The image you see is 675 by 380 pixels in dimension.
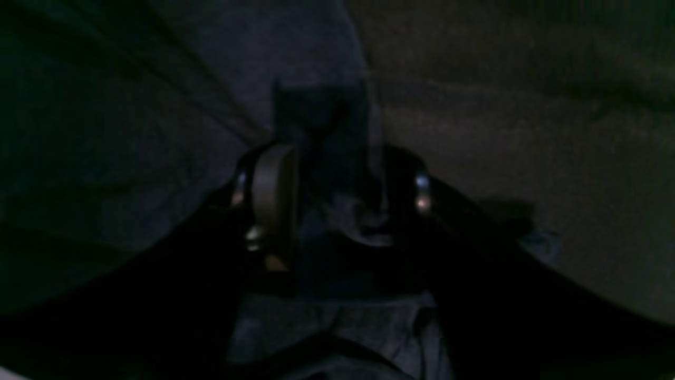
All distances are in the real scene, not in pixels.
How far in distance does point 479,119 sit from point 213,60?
110 mm

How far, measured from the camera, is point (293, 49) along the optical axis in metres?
0.109

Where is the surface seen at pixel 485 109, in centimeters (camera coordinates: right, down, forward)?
(6.2, -3.4, 12.3)

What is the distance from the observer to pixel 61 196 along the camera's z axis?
123 millimetres

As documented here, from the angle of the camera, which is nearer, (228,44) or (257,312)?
(228,44)

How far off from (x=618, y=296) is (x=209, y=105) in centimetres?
25.2

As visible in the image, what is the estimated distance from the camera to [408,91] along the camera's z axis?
11.7cm

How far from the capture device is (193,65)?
10.8cm

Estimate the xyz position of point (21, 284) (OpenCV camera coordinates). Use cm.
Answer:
(-15.4, 4.6, 13.7)

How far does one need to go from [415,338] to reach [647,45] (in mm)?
181

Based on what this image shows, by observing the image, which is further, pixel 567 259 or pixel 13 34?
pixel 567 259

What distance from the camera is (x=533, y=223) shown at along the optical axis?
0.148 meters

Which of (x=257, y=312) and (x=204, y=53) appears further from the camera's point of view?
(x=257, y=312)

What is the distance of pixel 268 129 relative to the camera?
0.391 ft

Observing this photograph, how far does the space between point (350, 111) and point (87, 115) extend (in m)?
0.103

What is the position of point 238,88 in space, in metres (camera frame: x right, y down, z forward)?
(-0.039, -0.040, 0.113)

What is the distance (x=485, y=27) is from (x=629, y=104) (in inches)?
3.15

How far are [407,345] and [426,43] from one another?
165 millimetres

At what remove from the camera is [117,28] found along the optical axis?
0.335ft

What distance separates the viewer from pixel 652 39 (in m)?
0.117

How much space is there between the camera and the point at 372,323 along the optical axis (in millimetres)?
167
